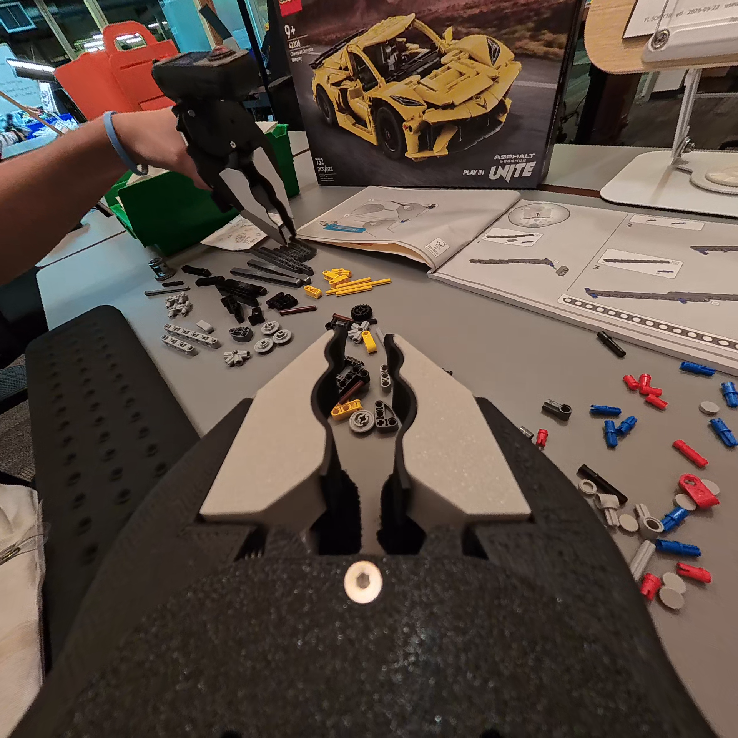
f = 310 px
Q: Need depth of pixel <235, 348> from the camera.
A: 30.8 cm, roughly.
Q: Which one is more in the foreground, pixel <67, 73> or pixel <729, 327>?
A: Pixel <729, 327> is nearer the lens.
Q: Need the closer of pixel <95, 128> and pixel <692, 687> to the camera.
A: Should be pixel <692, 687>.
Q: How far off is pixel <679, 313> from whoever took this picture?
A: Roughly 23.3 cm from the viewpoint.
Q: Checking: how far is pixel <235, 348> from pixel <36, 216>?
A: approx 28.1 cm
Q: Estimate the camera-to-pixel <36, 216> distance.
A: Somewhere near 34.4 cm.
